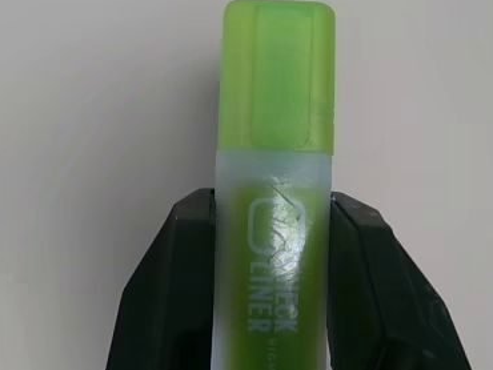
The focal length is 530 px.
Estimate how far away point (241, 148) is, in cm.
10.8
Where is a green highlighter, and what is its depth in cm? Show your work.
Pixel: (275, 175)
Endpoints: (216, 206), (330, 209)
Apparent span = √((330 − 216)² + (209 − 206)²) = 114 px
True span ≈ 2.3 cm
Depth = focal length × true span ÷ apparent span = 530 × 2.3 ÷ 114 = 10.7 cm
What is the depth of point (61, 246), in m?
0.171
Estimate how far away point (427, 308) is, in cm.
8.4
